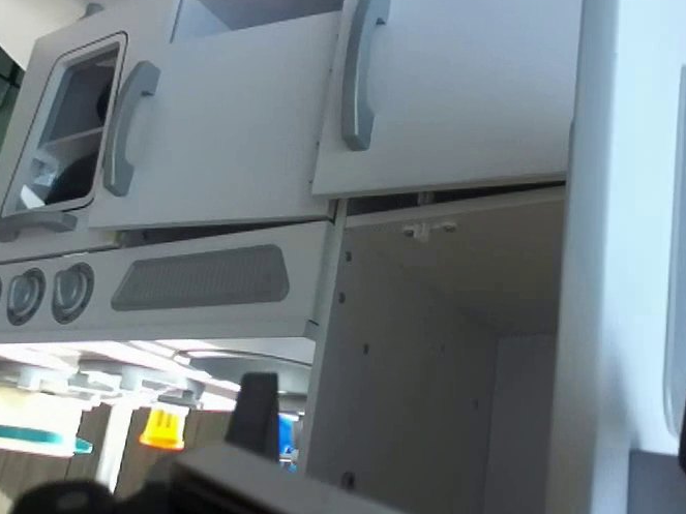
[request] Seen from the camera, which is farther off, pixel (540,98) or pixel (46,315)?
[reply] pixel (46,315)
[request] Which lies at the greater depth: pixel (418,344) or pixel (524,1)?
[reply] pixel (418,344)
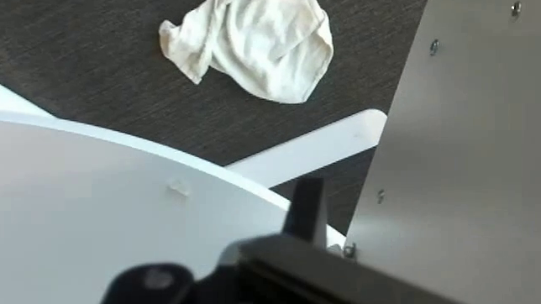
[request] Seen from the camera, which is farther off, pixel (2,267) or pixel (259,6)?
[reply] pixel (259,6)
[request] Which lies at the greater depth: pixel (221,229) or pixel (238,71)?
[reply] pixel (238,71)
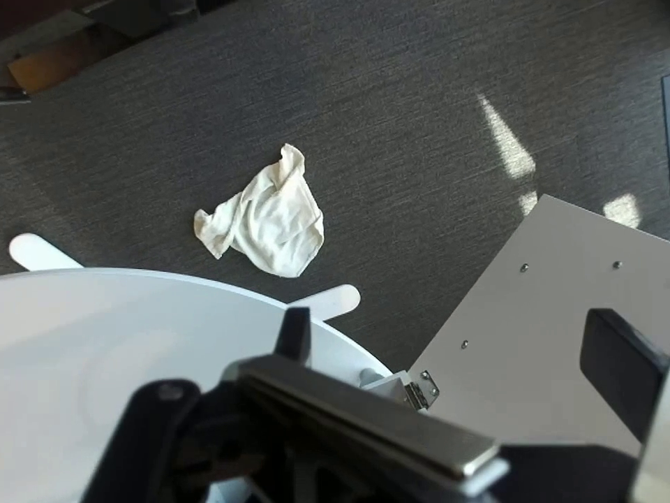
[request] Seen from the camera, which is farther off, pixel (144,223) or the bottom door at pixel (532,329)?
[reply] pixel (144,223)
